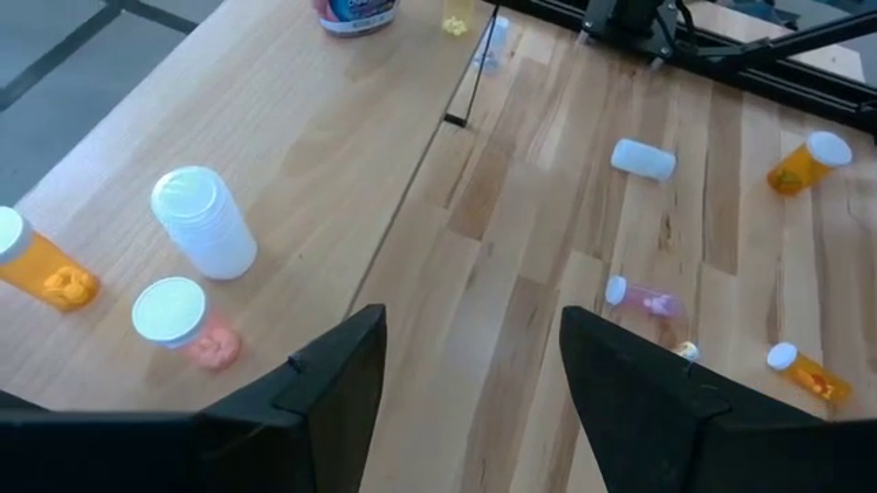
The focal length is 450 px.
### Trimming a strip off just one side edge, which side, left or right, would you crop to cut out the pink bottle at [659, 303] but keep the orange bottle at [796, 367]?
left

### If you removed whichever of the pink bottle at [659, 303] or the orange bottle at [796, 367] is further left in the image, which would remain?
the orange bottle

